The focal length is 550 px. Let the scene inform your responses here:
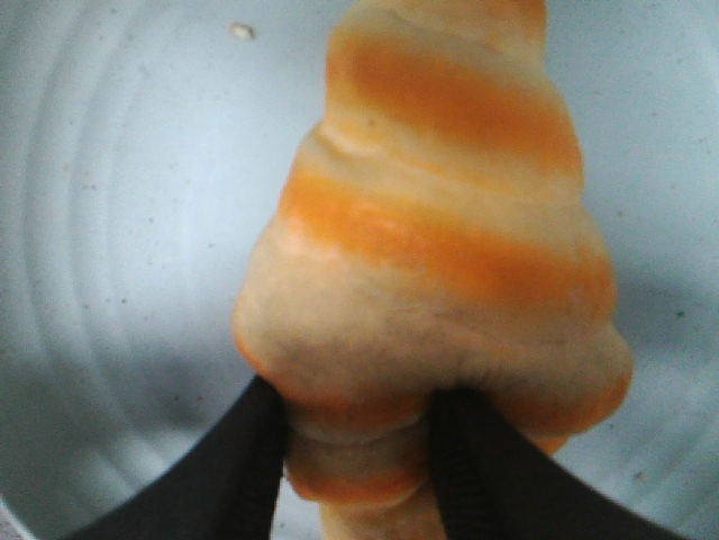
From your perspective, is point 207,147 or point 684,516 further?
point 684,516

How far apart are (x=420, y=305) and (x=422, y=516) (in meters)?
0.05

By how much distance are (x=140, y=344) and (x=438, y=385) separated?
6.9 cm

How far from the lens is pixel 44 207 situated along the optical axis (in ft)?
0.37

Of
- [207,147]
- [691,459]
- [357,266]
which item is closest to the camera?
[357,266]

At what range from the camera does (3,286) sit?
0.11 m

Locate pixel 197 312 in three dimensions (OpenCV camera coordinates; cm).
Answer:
(-3.8, 1.2, 12.6)

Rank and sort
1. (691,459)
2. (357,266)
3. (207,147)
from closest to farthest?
1. (357,266)
2. (207,147)
3. (691,459)

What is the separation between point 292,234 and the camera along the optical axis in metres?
0.10

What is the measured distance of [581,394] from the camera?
0.355 ft

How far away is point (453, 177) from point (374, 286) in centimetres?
2.4

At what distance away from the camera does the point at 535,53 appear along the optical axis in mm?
111

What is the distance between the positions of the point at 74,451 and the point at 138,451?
13 mm

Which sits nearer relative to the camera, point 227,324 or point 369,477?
point 369,477

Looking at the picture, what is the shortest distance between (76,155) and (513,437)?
0.10 m

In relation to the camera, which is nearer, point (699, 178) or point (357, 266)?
point (357, 266)

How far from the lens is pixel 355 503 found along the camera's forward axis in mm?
107

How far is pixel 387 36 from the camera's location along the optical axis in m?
0.10

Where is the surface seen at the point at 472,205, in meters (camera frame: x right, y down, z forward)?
(0.019, -0.009, 0.097)

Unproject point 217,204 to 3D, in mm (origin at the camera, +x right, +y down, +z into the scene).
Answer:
(-33, -12, 124)

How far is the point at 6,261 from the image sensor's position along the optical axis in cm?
11.1

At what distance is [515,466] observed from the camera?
0.08 m

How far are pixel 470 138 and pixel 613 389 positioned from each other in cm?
6.0
